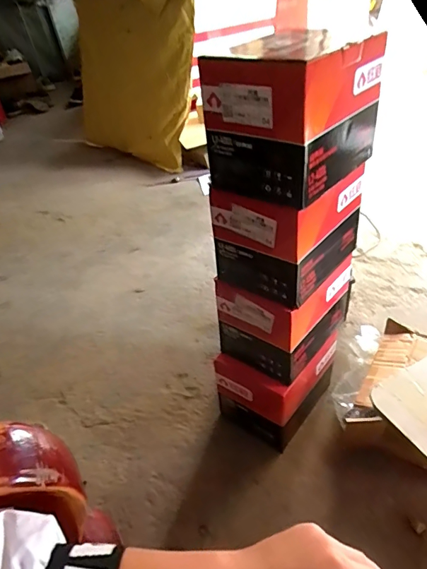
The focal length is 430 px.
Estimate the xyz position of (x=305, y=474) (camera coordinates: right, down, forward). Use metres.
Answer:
(0.211, 0.433, 0.991)

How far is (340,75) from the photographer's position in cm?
58.7

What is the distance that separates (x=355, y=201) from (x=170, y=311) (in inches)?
30.29

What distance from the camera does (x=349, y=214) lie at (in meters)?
0.816

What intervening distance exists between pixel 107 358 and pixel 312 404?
1.942 ft

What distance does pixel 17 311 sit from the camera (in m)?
1.498

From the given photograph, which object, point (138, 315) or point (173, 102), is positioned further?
point (173, 102)

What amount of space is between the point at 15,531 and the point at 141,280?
1251 mm

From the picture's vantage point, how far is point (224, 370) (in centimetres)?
97.2

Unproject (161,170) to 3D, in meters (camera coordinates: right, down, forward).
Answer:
(-0.269, -0.592, 2.250)

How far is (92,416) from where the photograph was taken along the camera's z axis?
3.707ft

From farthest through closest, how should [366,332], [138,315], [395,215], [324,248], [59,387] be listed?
[395,215], [138,315], [59,387], [366,332], [324,248]

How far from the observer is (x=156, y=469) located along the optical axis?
1.009 metres

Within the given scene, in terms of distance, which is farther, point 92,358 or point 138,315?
point 138,315

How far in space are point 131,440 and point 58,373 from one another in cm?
33.6

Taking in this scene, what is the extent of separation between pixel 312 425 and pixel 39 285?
108.7 cm

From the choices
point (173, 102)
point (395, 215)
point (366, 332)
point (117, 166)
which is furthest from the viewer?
point (117, 166)

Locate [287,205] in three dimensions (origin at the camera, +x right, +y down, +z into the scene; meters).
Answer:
(0.112, -0.120, 0.659)

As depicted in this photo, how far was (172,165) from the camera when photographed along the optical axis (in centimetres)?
232.5

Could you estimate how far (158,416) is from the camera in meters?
1.128

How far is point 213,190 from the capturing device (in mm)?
733

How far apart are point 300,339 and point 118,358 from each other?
61.2 cm
